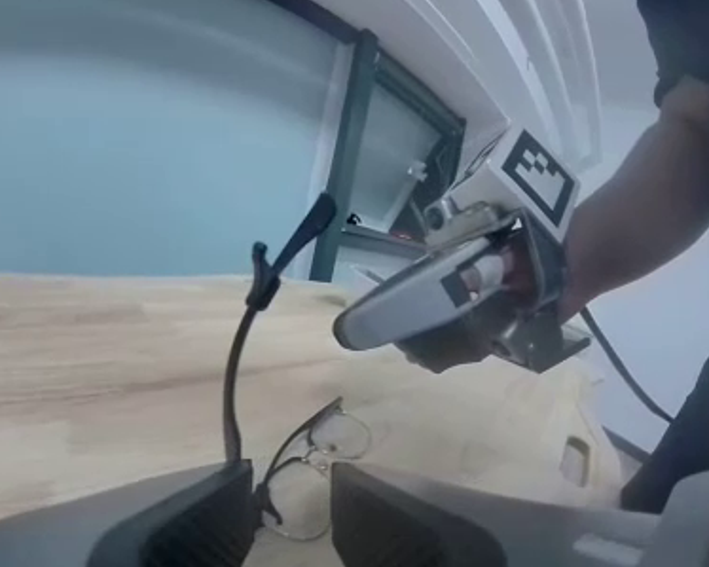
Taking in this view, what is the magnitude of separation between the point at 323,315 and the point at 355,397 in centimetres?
26.9

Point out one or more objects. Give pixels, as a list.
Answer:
- glasses [277, 467]

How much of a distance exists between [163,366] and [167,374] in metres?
0.016

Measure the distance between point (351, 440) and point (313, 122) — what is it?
49.49 inches

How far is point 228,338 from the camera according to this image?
326 millimetres

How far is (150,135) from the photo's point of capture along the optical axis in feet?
2.369

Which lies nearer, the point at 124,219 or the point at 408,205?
the point at 124,219

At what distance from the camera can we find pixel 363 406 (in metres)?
0.263

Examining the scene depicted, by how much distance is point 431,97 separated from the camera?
1.537 metres

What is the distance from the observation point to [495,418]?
31.1cm

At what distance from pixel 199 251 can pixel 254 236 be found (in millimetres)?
234

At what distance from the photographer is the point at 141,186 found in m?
0.742

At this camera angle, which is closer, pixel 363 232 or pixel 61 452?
pixel 61 452

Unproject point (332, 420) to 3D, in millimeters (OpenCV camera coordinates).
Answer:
(-16, 118, 229)

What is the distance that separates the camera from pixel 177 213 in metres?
0.851

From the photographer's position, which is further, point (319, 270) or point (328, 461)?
point (319, 270)

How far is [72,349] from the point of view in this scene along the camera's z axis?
0.627ft

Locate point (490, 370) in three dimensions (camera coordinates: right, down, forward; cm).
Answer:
(23.9, 14.4, 47.5)
